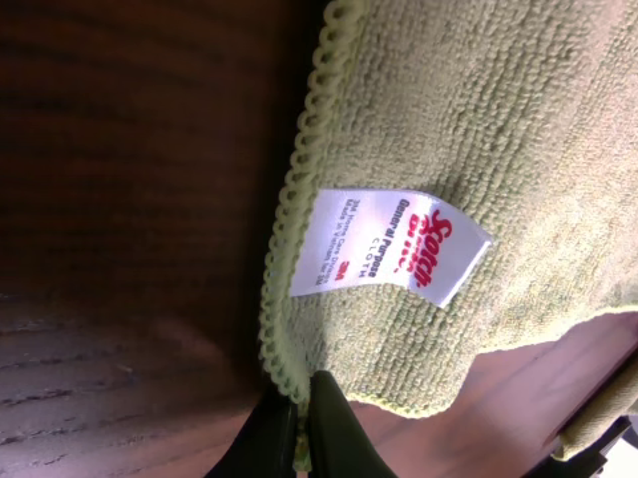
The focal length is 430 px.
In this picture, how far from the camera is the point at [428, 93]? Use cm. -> approximately 7 cm
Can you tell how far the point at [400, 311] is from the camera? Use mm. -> approximately 102 mm
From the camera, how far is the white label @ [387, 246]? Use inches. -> approximately 3 in
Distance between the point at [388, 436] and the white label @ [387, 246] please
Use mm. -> approximately 89 mm
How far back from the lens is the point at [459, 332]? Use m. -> approximately 0.11 m
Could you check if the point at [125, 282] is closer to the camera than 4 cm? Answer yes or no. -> no
